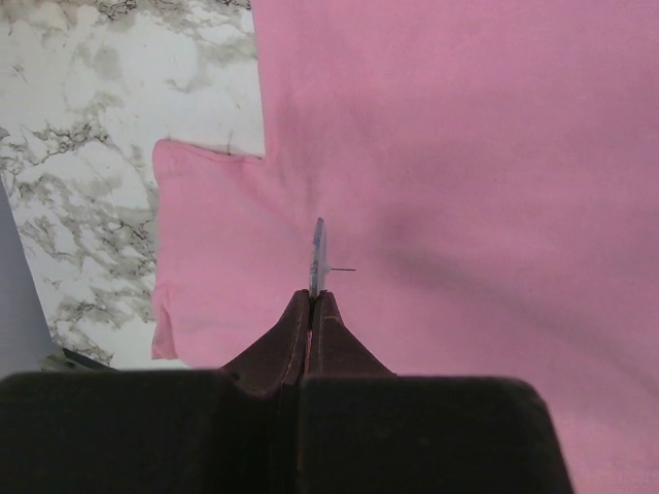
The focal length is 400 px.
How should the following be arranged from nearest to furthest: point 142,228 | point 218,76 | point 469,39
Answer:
point 469,39, point 218,76, point 142,228

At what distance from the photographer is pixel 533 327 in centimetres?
18.4

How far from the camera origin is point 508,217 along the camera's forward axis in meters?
0.175

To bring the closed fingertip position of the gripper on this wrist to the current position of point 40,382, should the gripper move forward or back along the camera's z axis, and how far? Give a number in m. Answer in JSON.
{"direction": "back", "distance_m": 0.116}

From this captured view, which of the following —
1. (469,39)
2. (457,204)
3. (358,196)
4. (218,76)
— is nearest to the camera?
(469,39)

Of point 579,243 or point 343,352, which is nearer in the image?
point 343,352

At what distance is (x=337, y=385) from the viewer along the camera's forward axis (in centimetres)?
3.3

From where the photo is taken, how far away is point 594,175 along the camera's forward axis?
155mm

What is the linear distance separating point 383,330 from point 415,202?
76 millimetres

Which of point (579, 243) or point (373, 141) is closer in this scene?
point (579, 243)

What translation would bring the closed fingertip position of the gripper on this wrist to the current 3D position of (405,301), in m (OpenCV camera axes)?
(0.045, 0.007, 0.063)

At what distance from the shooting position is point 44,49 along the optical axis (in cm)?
29.6

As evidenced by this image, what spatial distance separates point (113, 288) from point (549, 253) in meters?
0.340

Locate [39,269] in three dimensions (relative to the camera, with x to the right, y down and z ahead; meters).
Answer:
(-0.301, 0.018, 0.409)

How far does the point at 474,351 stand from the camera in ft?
0.666

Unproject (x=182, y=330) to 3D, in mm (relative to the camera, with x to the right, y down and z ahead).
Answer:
(-119, 63, 319)

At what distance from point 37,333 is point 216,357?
0.300 metres

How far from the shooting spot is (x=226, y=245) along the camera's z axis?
0.267 m

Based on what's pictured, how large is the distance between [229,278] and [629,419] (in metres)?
0.233

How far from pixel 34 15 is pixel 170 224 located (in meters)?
0.181

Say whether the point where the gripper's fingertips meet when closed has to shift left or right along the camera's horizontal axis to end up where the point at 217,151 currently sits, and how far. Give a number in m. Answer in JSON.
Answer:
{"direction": "left", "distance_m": 0.065}

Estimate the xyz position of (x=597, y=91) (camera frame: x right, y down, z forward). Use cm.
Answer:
(9.8, -5.9, 14.7)

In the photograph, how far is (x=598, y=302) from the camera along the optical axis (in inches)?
6.62

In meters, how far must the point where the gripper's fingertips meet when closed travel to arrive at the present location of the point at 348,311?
0.086

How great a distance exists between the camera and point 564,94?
5.99 inches

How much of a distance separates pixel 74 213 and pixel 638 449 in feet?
1.363

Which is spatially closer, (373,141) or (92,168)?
(373,141)
